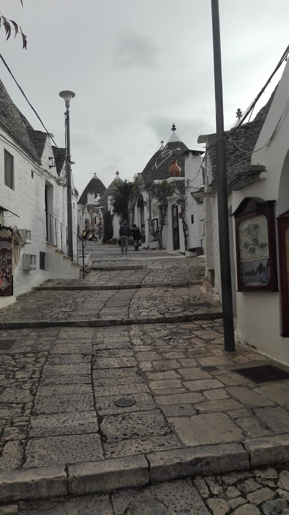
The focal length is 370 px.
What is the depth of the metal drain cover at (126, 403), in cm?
369.3
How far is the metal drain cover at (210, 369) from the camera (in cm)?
462.1
